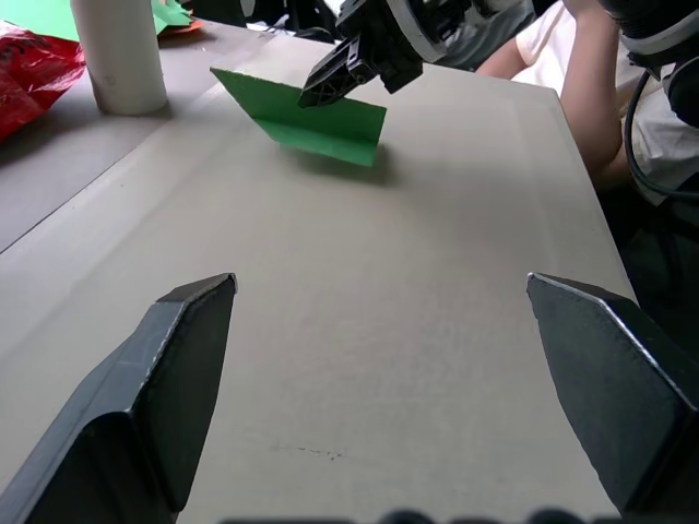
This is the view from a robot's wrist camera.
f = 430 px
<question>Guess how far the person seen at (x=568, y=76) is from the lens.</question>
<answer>Somewhere near 76.2 centimeters.</answer>
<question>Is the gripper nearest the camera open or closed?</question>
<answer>Open</answer>
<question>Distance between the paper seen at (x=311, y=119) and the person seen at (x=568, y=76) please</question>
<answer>I get 61.8 centimeters.</answer>
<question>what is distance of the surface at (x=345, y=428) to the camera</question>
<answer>It's roughly 19.9 centimeters from the lens.</answer>
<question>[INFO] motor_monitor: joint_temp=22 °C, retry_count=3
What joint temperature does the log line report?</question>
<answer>22 °C</answer>
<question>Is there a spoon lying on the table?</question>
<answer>No, there is no spoon on the table.</answer>
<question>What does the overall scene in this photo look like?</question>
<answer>Two dark gripper jaws reach in over a pale tabletop. Across the table, another black robotic gripper is at a folded green sheet, with a white cylinder and something shiny and red off to the left. Part of a person in a light top is visible at the upper right.</answer>
